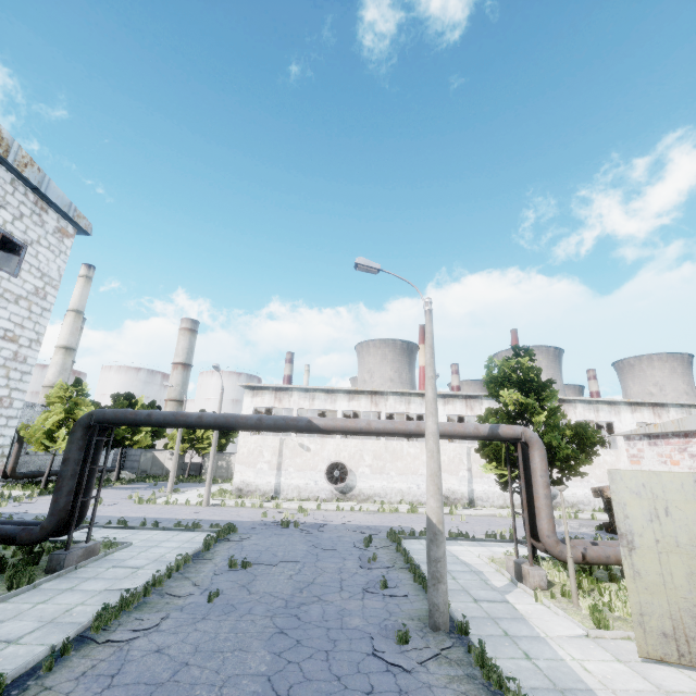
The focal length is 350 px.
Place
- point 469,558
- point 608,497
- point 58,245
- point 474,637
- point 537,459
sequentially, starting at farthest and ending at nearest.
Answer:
1. point 608,497
2. point 469,558
3. point 537,459
4. point 58,245
5. point 474,637

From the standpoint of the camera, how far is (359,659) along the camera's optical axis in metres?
7.24

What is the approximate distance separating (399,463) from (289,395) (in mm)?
11806

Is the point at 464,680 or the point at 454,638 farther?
the point at 454,638

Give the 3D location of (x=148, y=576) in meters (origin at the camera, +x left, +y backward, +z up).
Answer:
(6.53, -11.38, -7.49)

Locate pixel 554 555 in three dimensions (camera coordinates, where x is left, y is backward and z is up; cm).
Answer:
(-715, -1207, -719)

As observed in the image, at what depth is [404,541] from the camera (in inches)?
692

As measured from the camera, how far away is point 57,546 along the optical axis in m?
14.1

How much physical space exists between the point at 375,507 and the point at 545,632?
21082mm

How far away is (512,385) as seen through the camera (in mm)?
16734

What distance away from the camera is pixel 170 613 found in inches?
351

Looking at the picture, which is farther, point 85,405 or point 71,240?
point 85,405

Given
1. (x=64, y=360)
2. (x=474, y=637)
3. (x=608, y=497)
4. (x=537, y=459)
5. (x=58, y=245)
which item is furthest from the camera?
(x=64, y=360)

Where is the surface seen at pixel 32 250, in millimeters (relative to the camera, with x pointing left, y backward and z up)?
(9227, -10164, 2843)

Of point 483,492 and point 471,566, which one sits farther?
point 483,492

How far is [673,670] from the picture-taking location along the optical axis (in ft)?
23.9

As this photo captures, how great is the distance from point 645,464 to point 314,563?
11701mm

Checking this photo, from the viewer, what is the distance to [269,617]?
8.95m

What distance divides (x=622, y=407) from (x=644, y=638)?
107 feet

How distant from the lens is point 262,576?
1179 cm

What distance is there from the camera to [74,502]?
1289 centimetres

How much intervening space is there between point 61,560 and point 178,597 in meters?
4.83

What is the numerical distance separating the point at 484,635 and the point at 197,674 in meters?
6.47
